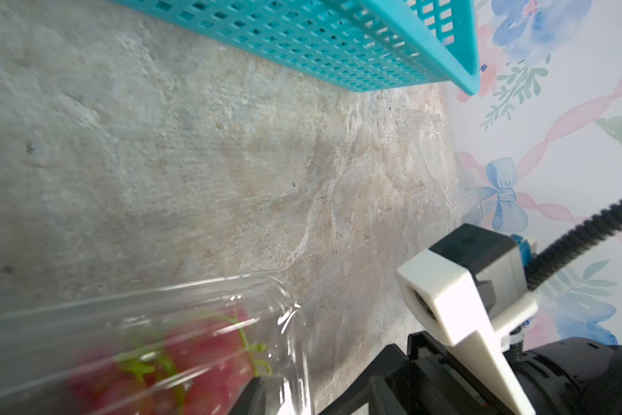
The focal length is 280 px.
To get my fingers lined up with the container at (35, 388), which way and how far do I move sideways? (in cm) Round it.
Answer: About 11 centimetres to the left.
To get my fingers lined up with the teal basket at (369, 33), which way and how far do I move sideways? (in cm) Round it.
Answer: About 3 centimetres to the right.
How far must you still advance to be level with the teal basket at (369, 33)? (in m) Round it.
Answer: 0.11 metres.
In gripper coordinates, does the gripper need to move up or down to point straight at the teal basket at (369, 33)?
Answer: Go up.
